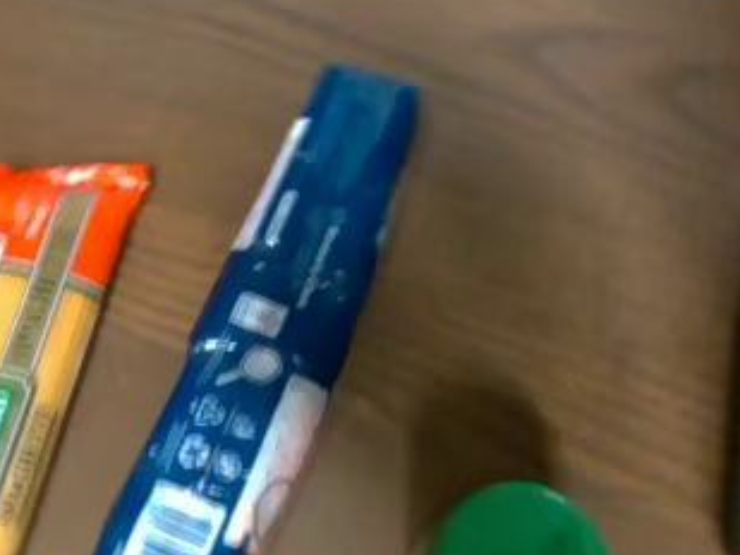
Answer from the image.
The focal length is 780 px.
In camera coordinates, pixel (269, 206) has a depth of 13.9in.
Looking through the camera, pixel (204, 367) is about 12.6in away.
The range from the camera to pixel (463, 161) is 17.9in.
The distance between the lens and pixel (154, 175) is 17.1in.
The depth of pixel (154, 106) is 17.8in.
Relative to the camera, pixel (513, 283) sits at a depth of 16.8in.
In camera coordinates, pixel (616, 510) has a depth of 15.1in.
